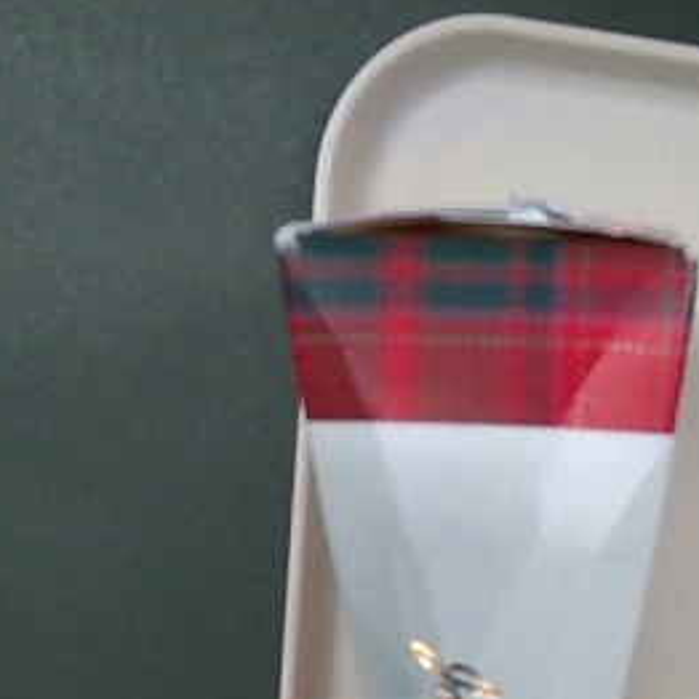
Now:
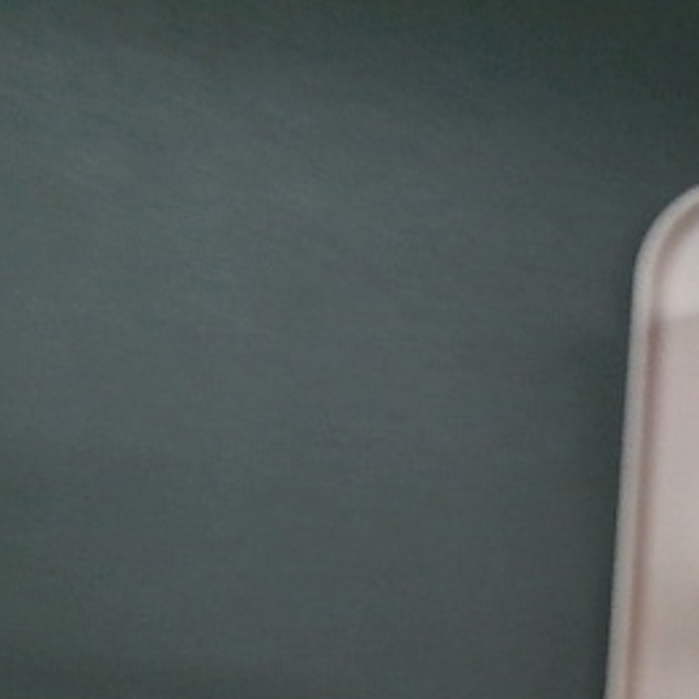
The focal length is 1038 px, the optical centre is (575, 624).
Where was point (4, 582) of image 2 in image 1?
out of view
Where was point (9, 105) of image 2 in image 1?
out of view
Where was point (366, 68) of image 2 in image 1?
out of view
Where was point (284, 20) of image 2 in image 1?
out of view
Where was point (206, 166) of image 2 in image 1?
out of view
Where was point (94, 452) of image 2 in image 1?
out of view
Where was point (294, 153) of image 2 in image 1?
out of view
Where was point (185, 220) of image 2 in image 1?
out of view
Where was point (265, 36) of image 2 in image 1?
out of view
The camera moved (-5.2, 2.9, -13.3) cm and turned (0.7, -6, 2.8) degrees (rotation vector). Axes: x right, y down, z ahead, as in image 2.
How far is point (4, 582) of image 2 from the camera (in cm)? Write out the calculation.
Same point in image 1: out of view, so can't triangulate
Estimated depth ≈ 39.1 cm
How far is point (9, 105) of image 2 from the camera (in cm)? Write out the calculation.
Same point in image 1: out of view, so can't triangulate
Estimated depth ≈ 35.2 cm
